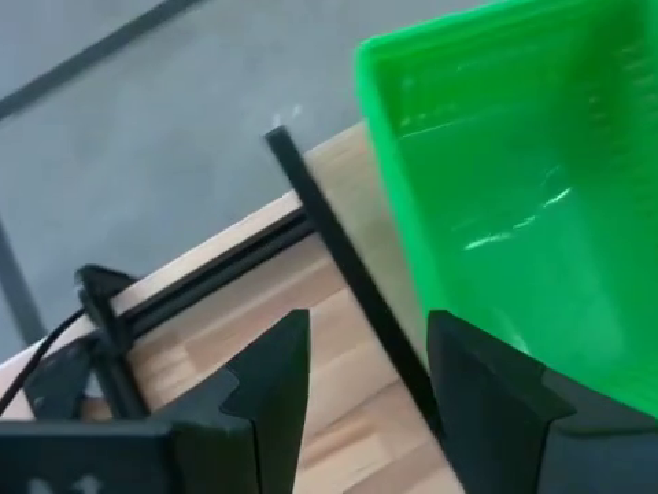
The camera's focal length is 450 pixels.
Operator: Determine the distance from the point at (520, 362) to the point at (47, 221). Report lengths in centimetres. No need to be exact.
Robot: 155
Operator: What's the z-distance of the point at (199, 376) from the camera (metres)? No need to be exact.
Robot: 0.37
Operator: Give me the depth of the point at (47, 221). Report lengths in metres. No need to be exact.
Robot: 1.34
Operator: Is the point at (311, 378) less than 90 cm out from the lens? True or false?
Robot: True.
